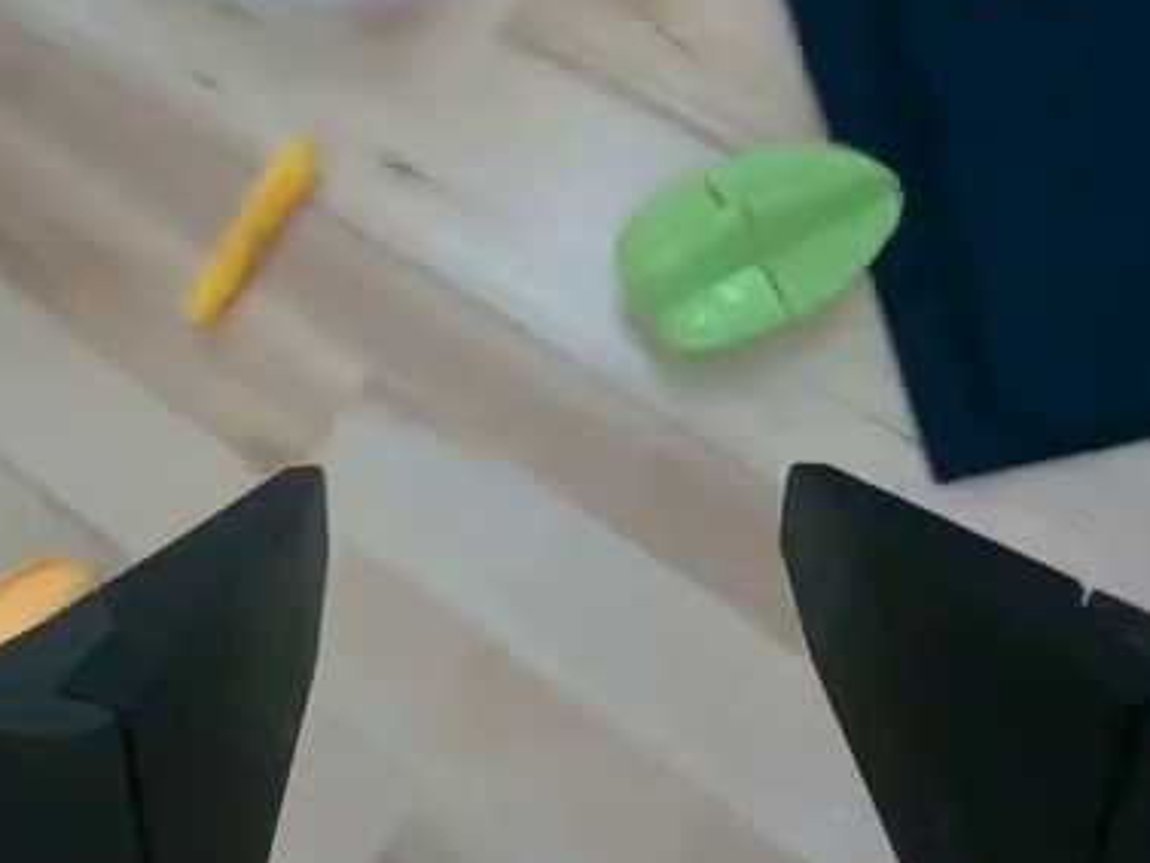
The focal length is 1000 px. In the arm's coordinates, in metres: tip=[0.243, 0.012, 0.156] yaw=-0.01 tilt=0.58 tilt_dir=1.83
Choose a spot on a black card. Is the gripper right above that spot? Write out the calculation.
Black card: at (1105, 99)
Spot straight below the gripper: (605, 518)
Offset right in the image ≈ 0.141 m
Offset up in the image ≈ 0.115 m
Image right, in the arm's axes = (cos(yaw), sin(yaw)) = (cos(-0.01), sin(-0.01)) = (1.000, -0.010)
Image up, in the arm's axes = (-sin(yaw), cos(yaw)) = (0.010, 1.000)
Move = offset right × image right + offset up × image up = 0.141 × (1.000, -0.010) + 0.115 × (0.010, 1.000) = (0.142, 0.114) m
Target = tip + move = (0.243, 0.012) + (0.142, 0.114) = (0.385, 0.126) m
Distance to move = √(0.142² + 0.114²) = 0.182 m
Lined up (within 0.02 m)? 0.182 ≥ 0.02, so no
